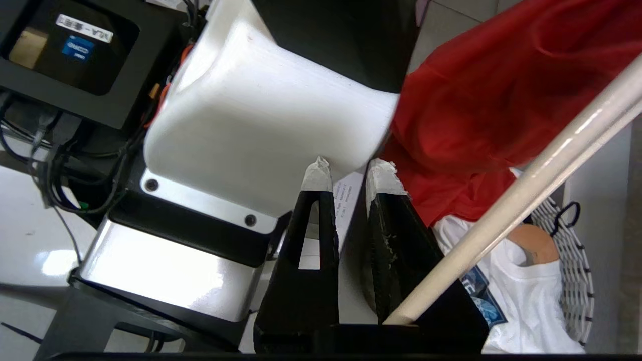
depth from camera for the point at 98,310
Use cm. About 26.8 cm.
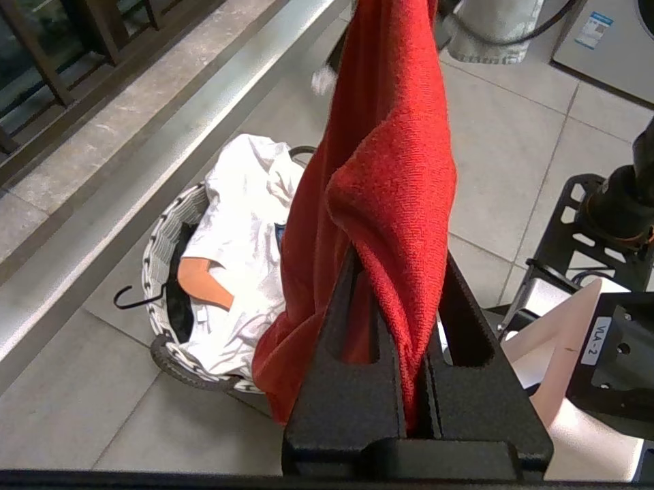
depth from camera for the point at 652,320
Use cm. About 29.5 cm.
